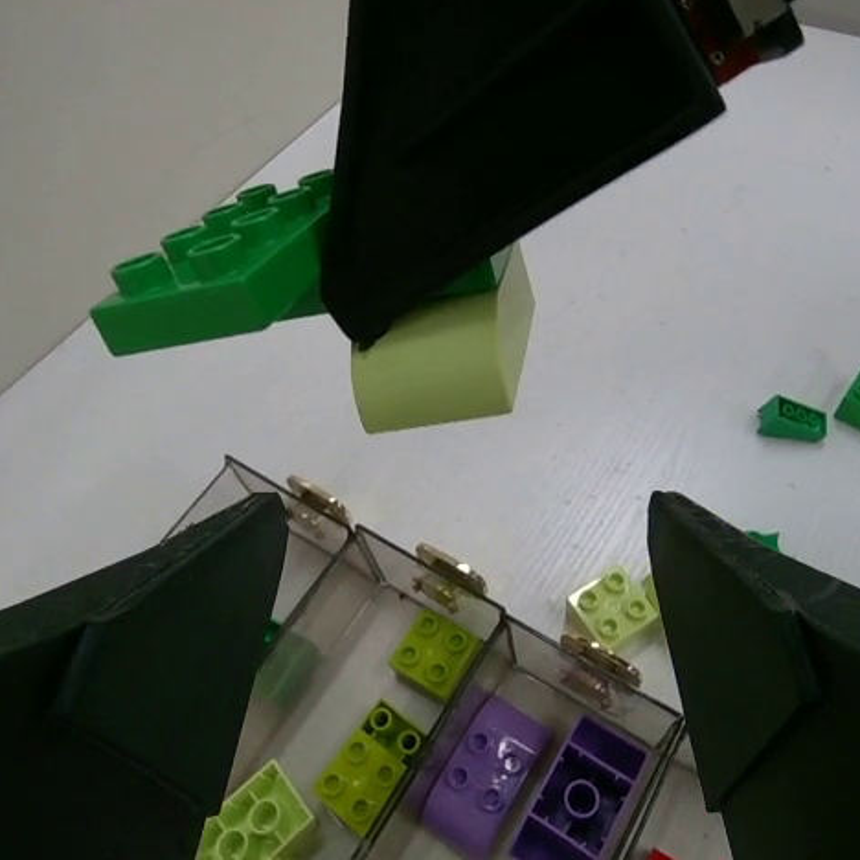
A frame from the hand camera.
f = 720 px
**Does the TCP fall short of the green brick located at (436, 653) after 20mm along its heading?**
Yes.

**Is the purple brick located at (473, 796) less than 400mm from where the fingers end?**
Yes.

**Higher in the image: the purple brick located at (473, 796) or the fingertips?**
The fingertips.

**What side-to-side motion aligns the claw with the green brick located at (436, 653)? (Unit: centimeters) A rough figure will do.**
2cm left.

